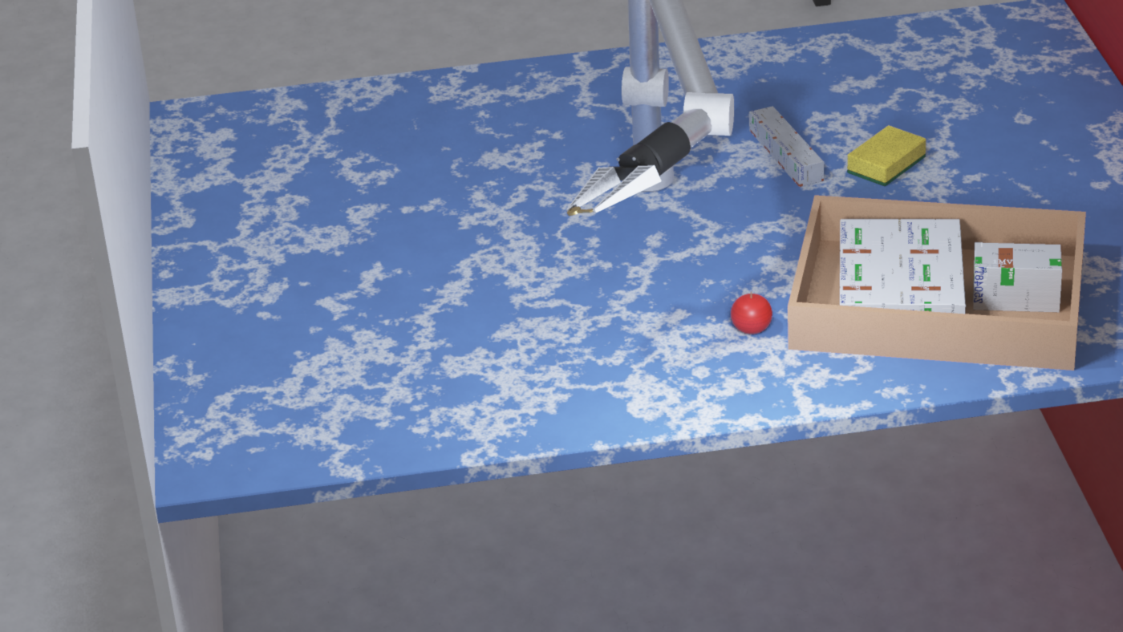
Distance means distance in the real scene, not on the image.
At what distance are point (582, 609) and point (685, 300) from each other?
98.1cm

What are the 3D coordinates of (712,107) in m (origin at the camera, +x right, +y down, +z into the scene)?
(0.212, -0.293, 3.576)

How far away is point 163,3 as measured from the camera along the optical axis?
663.7cm

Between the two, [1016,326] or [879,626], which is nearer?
[1016,326]

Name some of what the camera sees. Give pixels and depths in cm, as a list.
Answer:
- sponge (886, 155): 399.1 cm

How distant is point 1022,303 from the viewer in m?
3.66

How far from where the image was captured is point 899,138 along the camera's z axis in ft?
13.23

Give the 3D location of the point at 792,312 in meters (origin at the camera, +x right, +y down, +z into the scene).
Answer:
(0.326, -0.005, 3.592)

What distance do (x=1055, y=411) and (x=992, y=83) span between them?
0.88m

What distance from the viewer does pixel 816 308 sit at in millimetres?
3580

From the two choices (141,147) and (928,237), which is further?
(141,147)

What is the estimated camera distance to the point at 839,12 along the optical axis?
638.8 cm

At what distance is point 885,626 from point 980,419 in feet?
2.10

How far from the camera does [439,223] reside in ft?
13.00

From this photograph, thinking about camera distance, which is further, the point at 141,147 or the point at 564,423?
the point at 141,147

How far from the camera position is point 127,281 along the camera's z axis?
3.42m

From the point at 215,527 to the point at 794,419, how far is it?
1.57 metres

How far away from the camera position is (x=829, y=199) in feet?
12.52
